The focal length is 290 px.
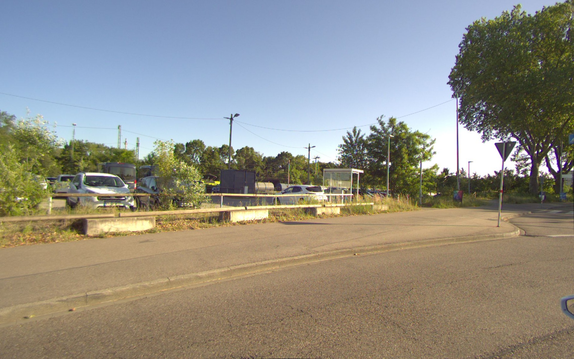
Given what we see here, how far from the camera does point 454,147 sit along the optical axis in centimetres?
2317

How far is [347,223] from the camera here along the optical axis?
32.3 ft

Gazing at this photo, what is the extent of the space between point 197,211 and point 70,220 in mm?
3740

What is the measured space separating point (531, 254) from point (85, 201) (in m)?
11.6

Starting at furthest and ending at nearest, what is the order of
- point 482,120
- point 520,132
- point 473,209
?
point 482,120
point 520,132
point 473,209

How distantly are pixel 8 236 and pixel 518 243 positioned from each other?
1241 centimetres

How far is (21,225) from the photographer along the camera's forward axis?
7.05m

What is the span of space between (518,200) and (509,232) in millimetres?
24978

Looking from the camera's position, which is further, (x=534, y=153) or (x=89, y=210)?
(x=534, y=153)

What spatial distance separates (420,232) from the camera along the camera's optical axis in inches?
340

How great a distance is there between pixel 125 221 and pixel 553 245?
11.3 meters

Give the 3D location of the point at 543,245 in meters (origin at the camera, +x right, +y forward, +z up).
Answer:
(6.75, 7.83, -1.62)

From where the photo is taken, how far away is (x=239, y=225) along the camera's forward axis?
8.73m

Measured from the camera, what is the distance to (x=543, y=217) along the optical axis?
15134 mm

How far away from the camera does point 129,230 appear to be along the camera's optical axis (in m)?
7.50

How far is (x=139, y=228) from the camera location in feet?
25.4

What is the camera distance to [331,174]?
25712mm

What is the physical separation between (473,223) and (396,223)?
3.39 metres

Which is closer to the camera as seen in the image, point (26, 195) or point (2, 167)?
point (2, 167)

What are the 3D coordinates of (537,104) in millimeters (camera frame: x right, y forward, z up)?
(27077, 32141, 8130)

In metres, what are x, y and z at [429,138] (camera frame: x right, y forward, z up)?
(11.25, 23.59, 3.33)

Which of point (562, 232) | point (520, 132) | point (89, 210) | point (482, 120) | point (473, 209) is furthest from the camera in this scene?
point (482, 120)

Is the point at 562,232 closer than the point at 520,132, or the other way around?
the point at 562,232
